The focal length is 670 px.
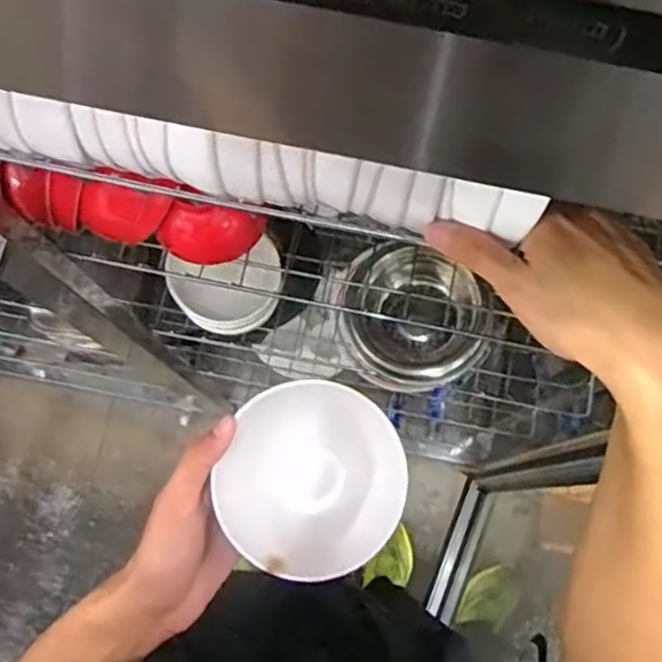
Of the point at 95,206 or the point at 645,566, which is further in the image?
the point at 95,206

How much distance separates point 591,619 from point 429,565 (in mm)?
1172

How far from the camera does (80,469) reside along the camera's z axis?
5.261ft

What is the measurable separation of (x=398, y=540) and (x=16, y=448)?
0.898 metres

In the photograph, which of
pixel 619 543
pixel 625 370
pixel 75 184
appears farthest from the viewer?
pixel 75 184

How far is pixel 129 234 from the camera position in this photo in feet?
1.926

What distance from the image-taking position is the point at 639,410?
30.5cm

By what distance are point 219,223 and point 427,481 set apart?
1.103m

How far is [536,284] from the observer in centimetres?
33.7

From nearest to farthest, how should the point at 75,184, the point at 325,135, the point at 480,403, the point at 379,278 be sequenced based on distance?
1. the point at 325,135
2. the point at 75,184
3. the point at 379,278
4. the point at 480,403

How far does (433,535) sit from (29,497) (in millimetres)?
925

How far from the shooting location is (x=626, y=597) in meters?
0.350

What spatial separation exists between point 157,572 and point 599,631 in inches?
10.12

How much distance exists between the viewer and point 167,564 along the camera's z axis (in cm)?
40.3

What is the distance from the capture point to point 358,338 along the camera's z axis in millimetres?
789

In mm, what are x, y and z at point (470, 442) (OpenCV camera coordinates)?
(293, 234, 1383)

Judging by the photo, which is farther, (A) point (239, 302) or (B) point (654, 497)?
(A) point (239, 302)

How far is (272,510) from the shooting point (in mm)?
445

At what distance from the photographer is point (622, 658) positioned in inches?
14.01

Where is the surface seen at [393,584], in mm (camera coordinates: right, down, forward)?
(133, 535, 1404)

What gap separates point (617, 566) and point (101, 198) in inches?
18.44

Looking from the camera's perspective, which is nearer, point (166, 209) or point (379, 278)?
point (166, 209)

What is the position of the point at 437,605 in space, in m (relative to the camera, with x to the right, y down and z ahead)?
(0.211, 0.540, 1.306)
